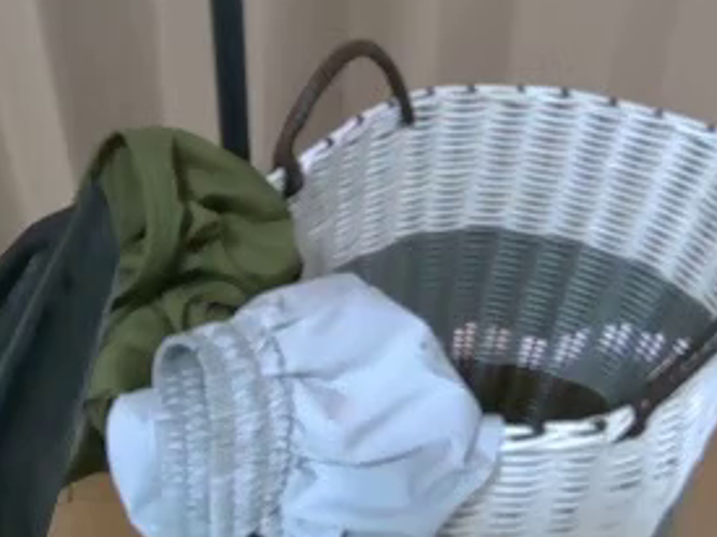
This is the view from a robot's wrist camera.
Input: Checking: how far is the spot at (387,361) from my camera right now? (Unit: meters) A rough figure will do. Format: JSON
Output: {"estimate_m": 0.40}
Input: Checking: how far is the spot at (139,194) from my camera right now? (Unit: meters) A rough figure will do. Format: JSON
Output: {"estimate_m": 0.48}
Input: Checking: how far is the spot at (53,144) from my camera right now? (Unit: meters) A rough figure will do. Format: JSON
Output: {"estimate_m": 0.90}
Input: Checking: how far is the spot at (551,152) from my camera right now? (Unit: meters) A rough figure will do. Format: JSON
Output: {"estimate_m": 0.73}
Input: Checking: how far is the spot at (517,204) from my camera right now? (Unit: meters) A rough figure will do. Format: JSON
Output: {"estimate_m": 0.76}
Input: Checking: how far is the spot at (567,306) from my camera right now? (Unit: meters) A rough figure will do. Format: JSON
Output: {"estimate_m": 0.78}
